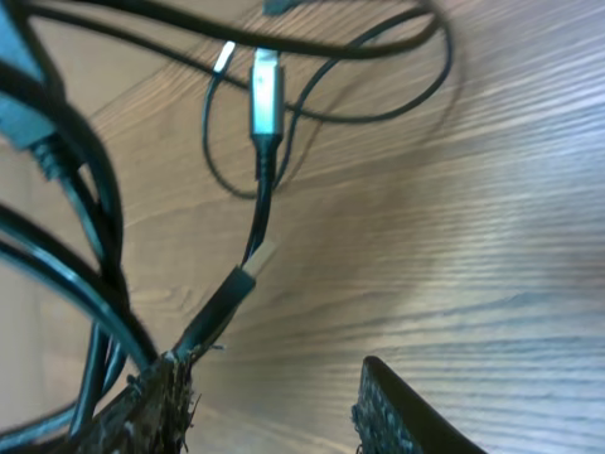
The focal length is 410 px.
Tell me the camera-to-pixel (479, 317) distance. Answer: 253 mm
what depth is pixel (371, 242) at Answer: 298 mm
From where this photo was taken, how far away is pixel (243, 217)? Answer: 382 mm
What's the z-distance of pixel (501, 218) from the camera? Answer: 244 mm
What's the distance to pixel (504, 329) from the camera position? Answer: 244 mm
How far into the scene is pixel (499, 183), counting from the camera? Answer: 244 mm
